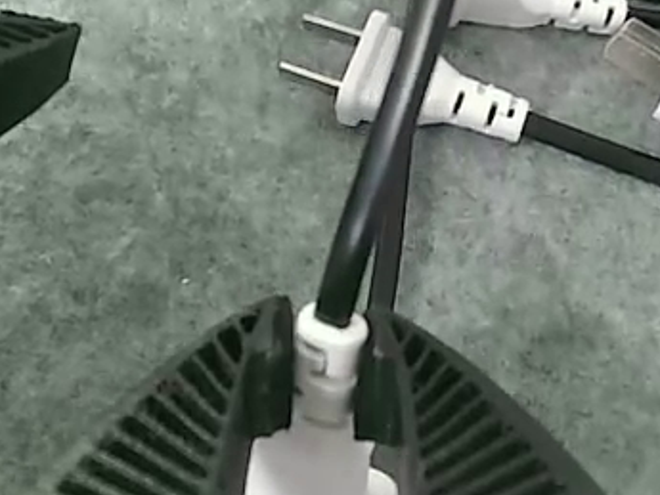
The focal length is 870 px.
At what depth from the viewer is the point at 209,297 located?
16.8 centimetres

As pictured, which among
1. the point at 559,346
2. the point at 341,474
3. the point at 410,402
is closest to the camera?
the point at 410,402

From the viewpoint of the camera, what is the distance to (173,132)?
17.7 centimetres

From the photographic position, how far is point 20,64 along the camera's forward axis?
0.438ft

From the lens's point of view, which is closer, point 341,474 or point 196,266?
point 341,474

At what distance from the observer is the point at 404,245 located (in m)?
0.167

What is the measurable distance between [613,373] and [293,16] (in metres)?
0.096

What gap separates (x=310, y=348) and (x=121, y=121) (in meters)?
0.078

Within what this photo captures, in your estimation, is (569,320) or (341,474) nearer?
(341,474)

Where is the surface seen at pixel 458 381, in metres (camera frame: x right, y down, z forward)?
(0.017, 0.017, 0.114)

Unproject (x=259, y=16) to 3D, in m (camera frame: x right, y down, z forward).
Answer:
(-0.015, -0.049, 0.182)

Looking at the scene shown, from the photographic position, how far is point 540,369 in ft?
0.523

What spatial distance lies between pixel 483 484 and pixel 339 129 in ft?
0.307

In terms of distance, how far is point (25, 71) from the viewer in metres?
0.136

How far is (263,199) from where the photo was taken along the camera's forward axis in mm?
172

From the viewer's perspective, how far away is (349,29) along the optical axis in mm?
178

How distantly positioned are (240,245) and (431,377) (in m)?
0.064

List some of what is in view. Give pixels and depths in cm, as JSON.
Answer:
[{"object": "white two-prong plug", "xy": [303, 471], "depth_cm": 13.3}]
